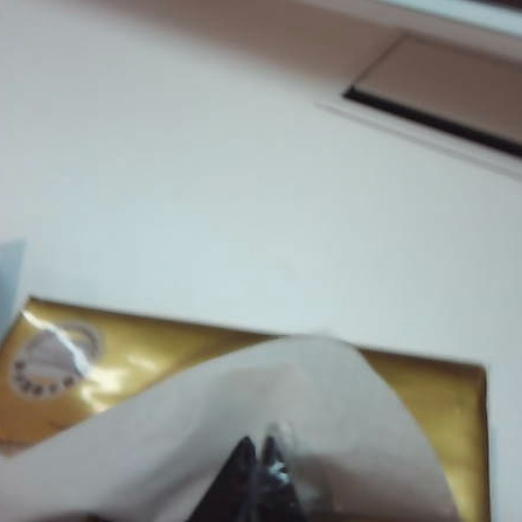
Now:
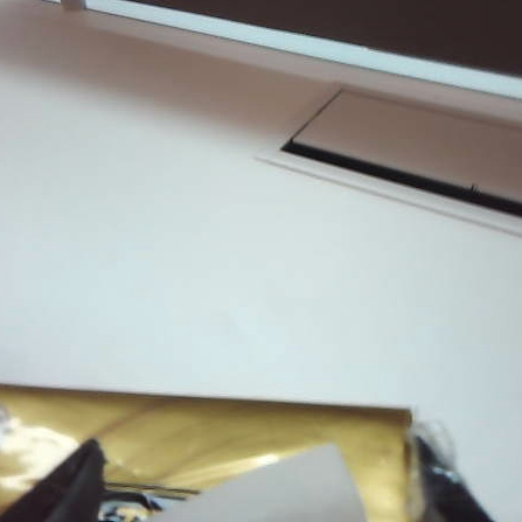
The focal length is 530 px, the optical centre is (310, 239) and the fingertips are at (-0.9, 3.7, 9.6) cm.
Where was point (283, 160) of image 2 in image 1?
[345, 108]
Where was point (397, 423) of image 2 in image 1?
[471, 376]
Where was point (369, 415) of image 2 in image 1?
[444, 367]
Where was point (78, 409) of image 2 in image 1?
[170, 335]
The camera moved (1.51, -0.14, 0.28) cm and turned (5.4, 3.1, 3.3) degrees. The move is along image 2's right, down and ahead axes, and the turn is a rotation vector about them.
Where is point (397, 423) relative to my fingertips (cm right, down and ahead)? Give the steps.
Match in image 1: (471, 376)
Lens distortion: small
Corrected for the turn = (471, 376) rotated by (-5.4, -3.1, -3.3) degrees = (453, 419)
Disparity in x = 453 − 397 = 56 px
Pixels from centre = 453 − 310 = 143 px
Depth = (focal length × move right − pixels from centre × move ahead) ÷ disparity = (530 × 1.51 − 143 × 0.28) ÷ 56 = (800.3 − 40.04) ÷ 56 = 760.26 ÷ 56 = 13.6 cm
Right of the camera = (x − centre x) × depth ÷ focal length = (397 − 310) × 13.6 ÷ 530 = 2.2 cm
Down from the camera = (y − centre y) × depth ÷ focal length = (423 − 239) × 13.6 ÷ 530 = 4.7 cm
Offset = (right, down, depth) − fingertips = (2.2, 4.7, 13.6) − (-0.9, 3.7, 9.6) = (3.1, 1.0, 4.0) cm
Between the fingers? no
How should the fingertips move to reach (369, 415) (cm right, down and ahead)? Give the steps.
Match in image 1: (444, 367)
Lens distortion: small
Corrected for the turn = (444, 367) rotated by (-5.4, -3.1, -3.3) degrees = (426, 412)
Disparity in x = 426 − 369 = 57 px
Pixels from centre = 426 − 310 = 116 px
Depth = (focal length × move right − pixels from centre × move ahead) ÷ disparity = (530 × 1.51 − 116 × 0.28) ÷ 57 = (800.3 − 32.48) ÷ 57 = 767.82 ÷ 57 = 13.5 cm
Right of the camera = (x − centre x) × depth ÷ focal length = (369 − 310) × 13.5 ÷ 530 = 1.5 cm
Down from the camera = (y − centre y) × depth ÷ focal length = (415 − 239) × 13.5 ÷ 530 = 4.5 cm
Offset = (right, down, depth) − fingertips = (1.5, 4.5, 13.5) − (-0.9, 3.7, 9.6) = (2.4, 0.8, 3.9) cm
Between the fingers? no
